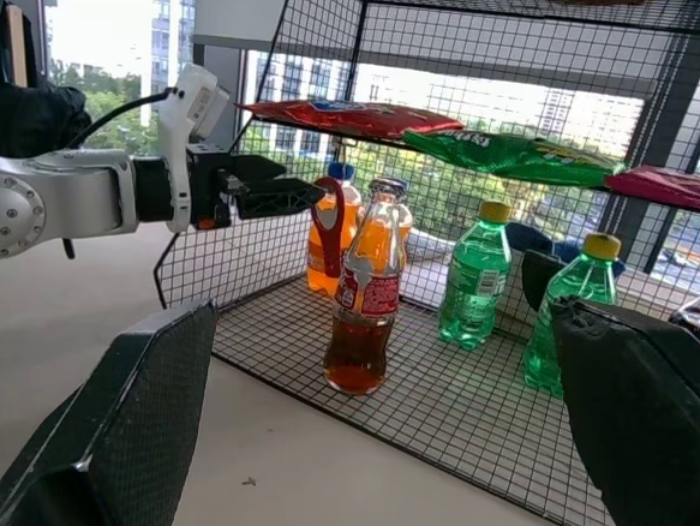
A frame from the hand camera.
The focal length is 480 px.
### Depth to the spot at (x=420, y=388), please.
~41.6 centimeters

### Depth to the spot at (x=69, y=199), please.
~31.0 centimeters

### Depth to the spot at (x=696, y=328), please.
~39.0 centimeters

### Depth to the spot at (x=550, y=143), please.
~35.4 centimeters

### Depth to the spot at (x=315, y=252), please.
~54.2 centimeters

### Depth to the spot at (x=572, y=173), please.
~31.8 centimeters

